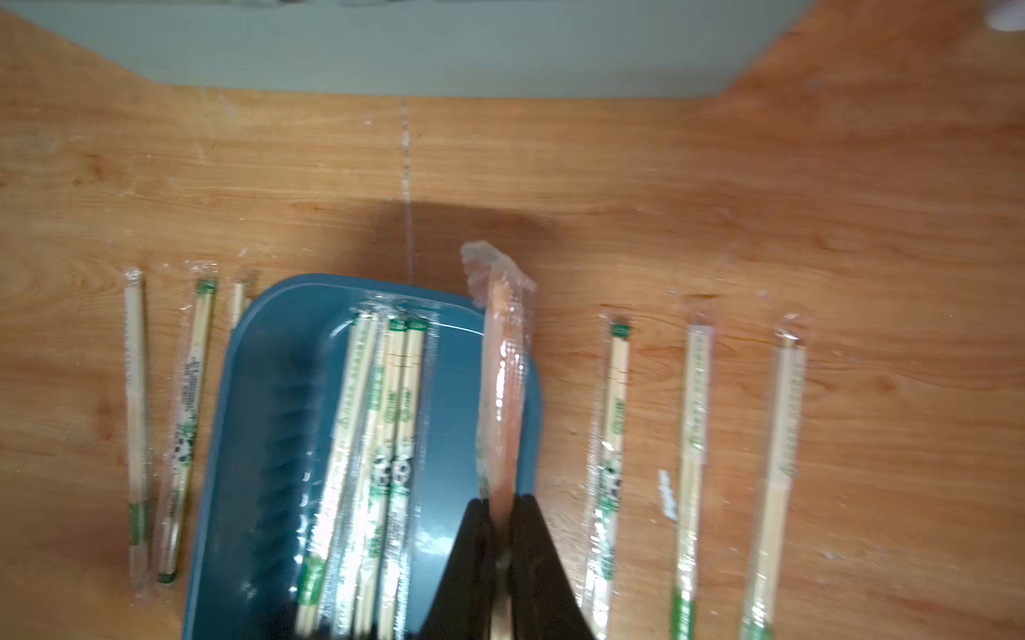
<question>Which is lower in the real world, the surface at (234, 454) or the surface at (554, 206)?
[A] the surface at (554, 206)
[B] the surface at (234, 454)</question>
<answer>[A] the surface at (554, 206)</answer>
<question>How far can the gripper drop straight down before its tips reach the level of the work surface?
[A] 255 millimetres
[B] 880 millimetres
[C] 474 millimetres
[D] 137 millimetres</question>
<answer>[D] 137 millimetres</answer>
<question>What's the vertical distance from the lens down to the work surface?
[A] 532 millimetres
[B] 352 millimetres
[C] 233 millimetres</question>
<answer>[C] 233 millimetres</answer>
